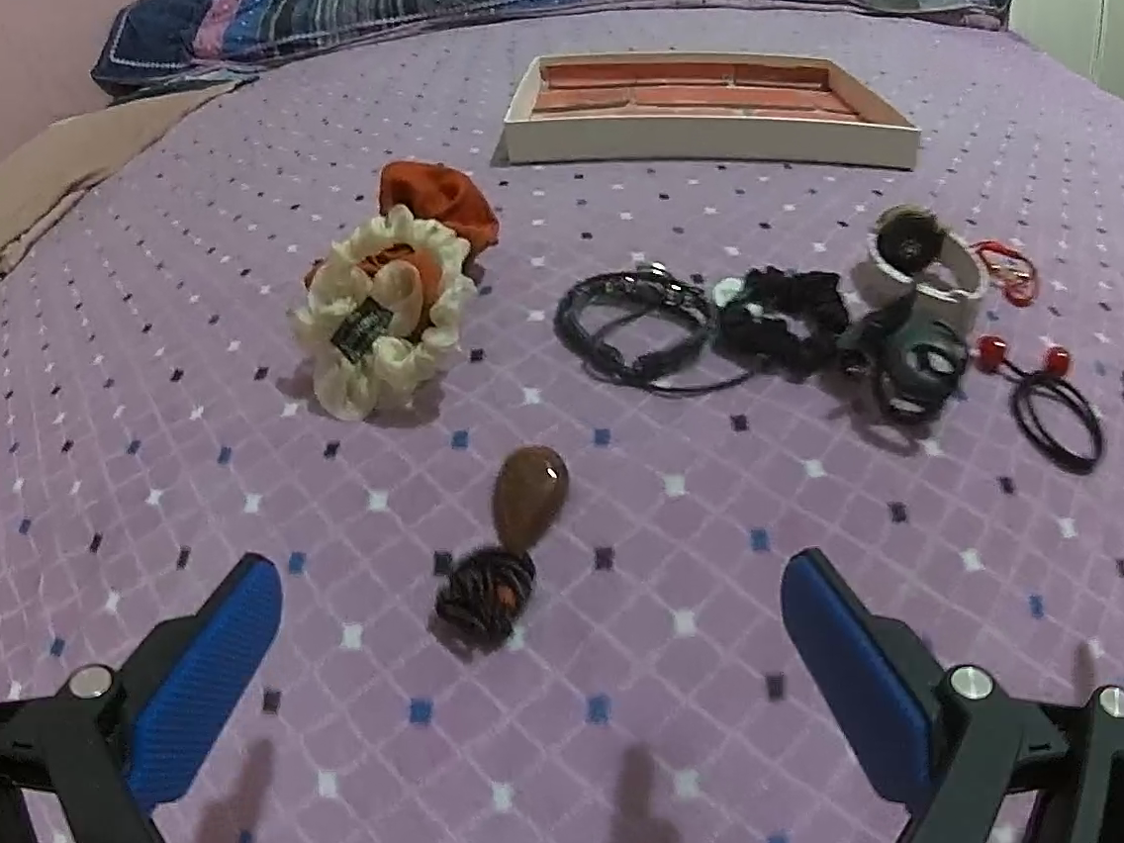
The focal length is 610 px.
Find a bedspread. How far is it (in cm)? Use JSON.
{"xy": [627, 799], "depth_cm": 13.8}
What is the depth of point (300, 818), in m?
0.137
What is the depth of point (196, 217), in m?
0.467
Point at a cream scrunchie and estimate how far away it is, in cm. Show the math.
Position in the image: (397, 366)
Endpoints: (323, 406), (442, 224)
Size in pixels = sqrt((442 - 323)^2 + (406 - 224)^2) = 217 px
True size ≈ 9.0 cm
Distance = focal length * true size / size in pixels = 610 * 9.0 / 217 = 25.3 cm
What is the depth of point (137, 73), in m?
1.071
